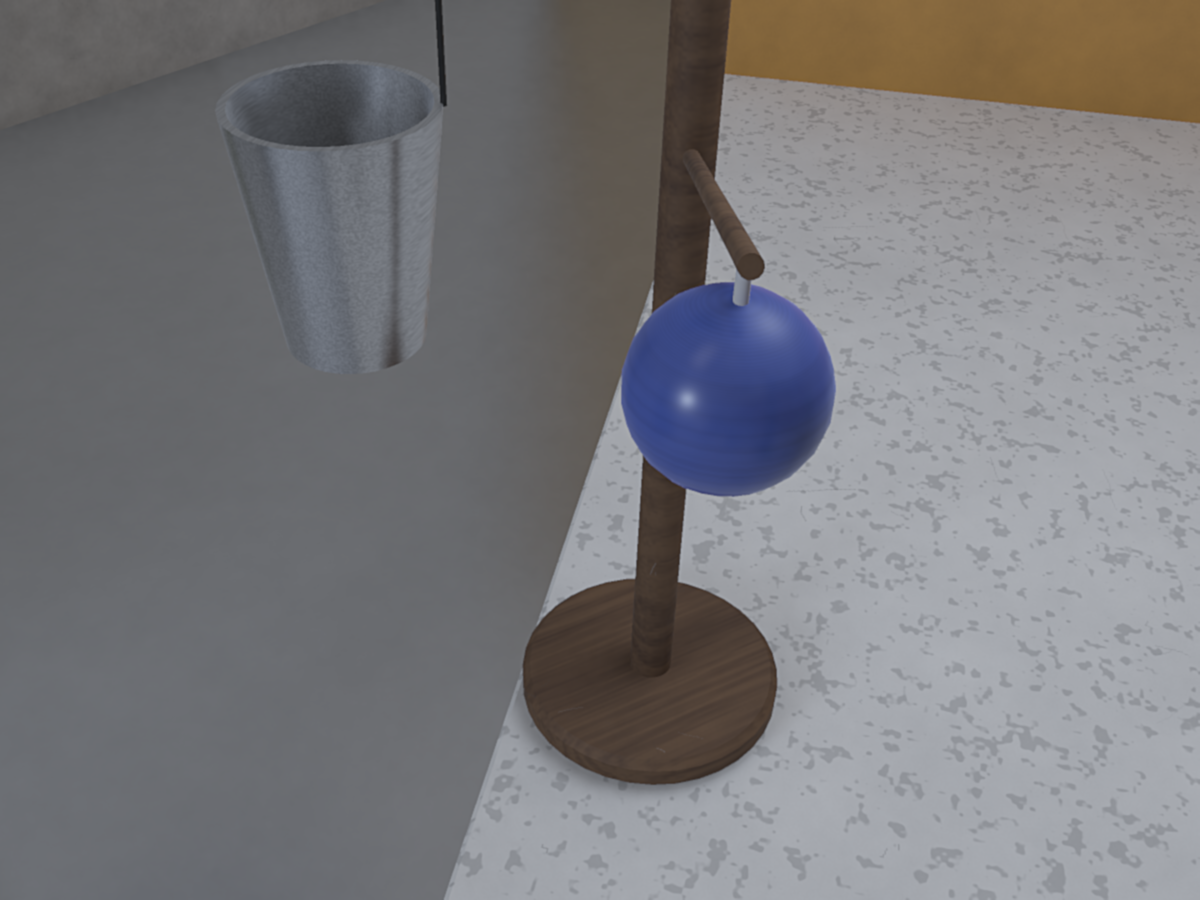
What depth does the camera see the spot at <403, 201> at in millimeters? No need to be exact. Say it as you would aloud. Four hundred two millimetres.
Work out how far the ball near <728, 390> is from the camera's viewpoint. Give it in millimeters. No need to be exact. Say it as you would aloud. Two hundred thirty-one millimetres.
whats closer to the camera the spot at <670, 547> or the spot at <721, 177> The spot at <670, 547>.
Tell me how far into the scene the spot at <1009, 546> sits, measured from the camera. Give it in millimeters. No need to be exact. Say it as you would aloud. Five hundred eighty-eight millimetres.
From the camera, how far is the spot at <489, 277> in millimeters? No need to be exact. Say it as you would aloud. Two thousand one millimetres.
